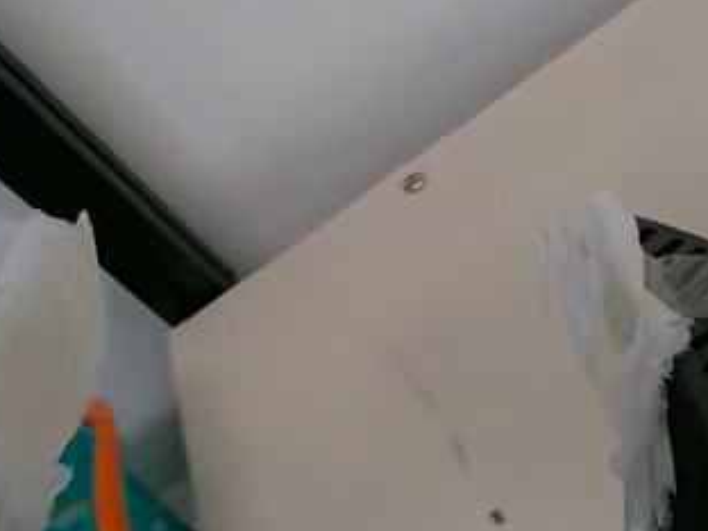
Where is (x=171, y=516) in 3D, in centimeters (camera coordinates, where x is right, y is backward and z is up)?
(-8.4, -41.7, -11.5)

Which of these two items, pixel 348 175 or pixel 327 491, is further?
pixel 348 175

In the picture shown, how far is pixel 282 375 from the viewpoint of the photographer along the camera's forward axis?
17.18 inches

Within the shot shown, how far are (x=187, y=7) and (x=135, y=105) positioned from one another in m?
0.061

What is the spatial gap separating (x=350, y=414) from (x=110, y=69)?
8.74 inches

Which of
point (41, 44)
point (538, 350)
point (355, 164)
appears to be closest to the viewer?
point (538, 350)

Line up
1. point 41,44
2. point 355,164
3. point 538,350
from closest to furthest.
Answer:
point 538,350 < point 41,44 < point 355,164

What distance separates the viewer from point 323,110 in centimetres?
50.9

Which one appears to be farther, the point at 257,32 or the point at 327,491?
the point at 257,32

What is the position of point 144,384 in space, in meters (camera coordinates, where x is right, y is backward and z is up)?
(-0.134, -0.581, -0.076)

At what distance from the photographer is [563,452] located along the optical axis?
13.11 inches

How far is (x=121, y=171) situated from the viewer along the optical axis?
18.95 inches

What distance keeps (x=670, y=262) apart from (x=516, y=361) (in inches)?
10.48

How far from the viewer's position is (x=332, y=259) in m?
0.468

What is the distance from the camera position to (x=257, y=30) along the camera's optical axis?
0.474 meters

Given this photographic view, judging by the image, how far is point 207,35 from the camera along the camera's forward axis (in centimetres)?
47.0

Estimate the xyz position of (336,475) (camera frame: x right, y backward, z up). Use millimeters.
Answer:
(-7, -383, -89)

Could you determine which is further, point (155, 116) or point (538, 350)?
point (155, 116)

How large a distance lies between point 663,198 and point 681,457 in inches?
12.08

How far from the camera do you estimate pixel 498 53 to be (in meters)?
0.512

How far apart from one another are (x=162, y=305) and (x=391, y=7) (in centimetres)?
21.0

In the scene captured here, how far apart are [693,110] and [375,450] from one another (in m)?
0.211

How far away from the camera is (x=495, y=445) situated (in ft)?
1.148
